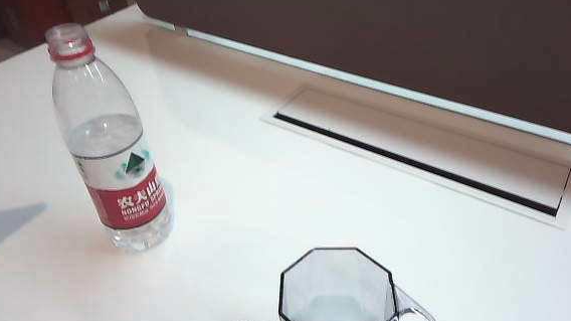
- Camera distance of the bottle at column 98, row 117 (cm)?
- Estimated at 37.1 centimetres.
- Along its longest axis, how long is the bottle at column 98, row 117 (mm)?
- Best guess, 224 millimetres.
